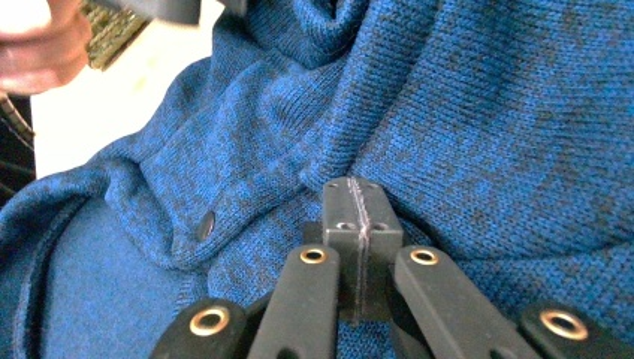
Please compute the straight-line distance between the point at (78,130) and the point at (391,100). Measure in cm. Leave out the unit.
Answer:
24.1
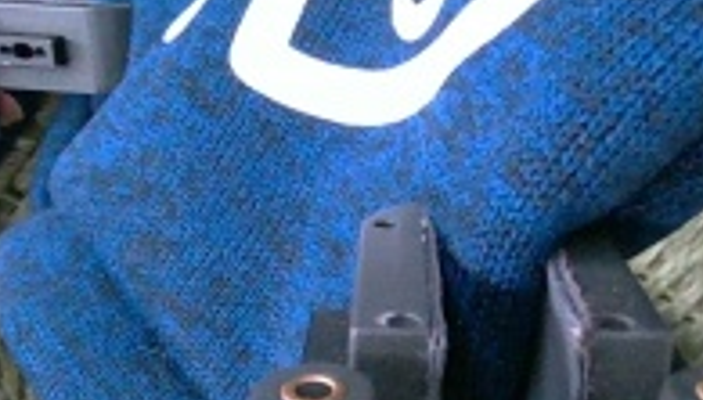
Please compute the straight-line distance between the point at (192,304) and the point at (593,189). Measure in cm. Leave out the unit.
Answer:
8.3
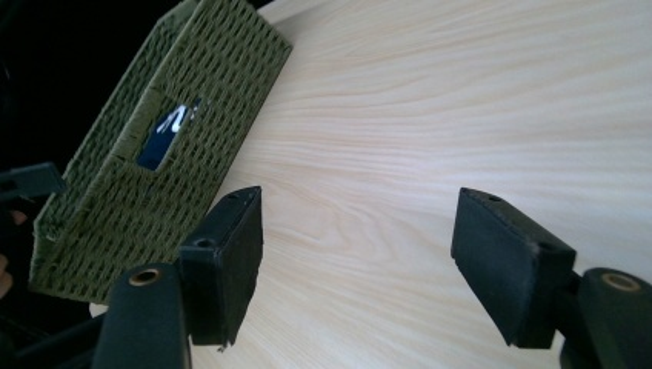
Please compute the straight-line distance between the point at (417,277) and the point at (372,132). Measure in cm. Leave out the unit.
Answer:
12.5
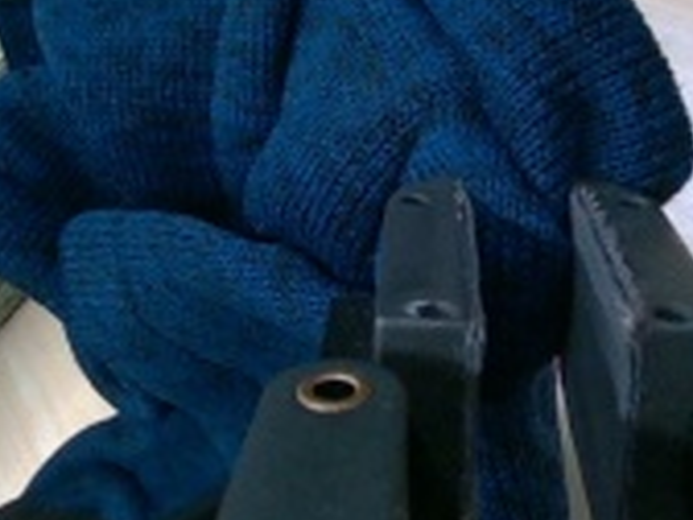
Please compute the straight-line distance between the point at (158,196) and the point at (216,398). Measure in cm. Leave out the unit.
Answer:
3.6
